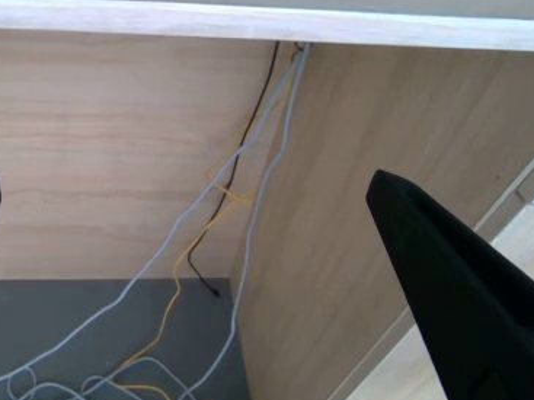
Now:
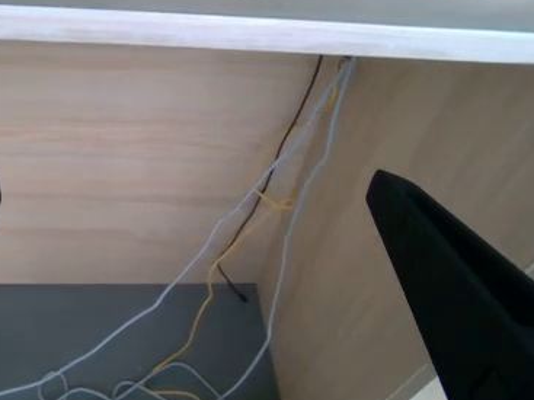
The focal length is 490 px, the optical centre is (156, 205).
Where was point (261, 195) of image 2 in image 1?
[224, 190]
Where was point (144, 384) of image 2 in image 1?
[113, 379]
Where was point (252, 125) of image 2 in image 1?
[212, 119]
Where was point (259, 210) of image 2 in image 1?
[224, 204]
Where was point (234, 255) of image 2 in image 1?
[203, 250]
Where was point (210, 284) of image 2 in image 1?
[177, 279]
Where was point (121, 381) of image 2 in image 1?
[90, 376]
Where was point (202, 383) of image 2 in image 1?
[171, 377]
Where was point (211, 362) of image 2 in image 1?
[180, 357]
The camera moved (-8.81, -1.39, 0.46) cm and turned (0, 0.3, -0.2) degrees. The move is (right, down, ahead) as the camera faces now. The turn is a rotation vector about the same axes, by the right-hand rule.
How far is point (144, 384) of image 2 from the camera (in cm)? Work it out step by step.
Same point in image 1: (113, 379)
Lens distortion: small
Without the rotation = (113, 379) rotated by (0, -0.3, 0.2) degrees = (110, 379)
Disparity in x = 110 − 144 = -34 px
Pixels from centre = 110 − 156 = -46 px
Depth = (focal length × move right − pixels from centre × move ahead) / disparity = (490 × (-8.81) − (-46) × 0.46) / (-34) = (-4316.9 − (-21.16)) / (-34) = -4295.74 / (-34) = 126.3 cm
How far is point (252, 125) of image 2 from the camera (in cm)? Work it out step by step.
Same point in image 1: (212, 119)
Lens distortion: small
Without the rotation = (212, 119) rotated by (0, -0.3, 0.2) degrees = (210, 119)
Disparity in x = 210 − 252 = -42 px
Pixels from centre = 210 − 156 = 54 px
Depth = (focal length × move right − pixels from centre × move ahead) / disparity = (490 × (-8.81) − 54 × 0.46) / (-42) = (-4316.9 − 24.84) / (-42) = -4341.74 / (-42) = 103.4 cm
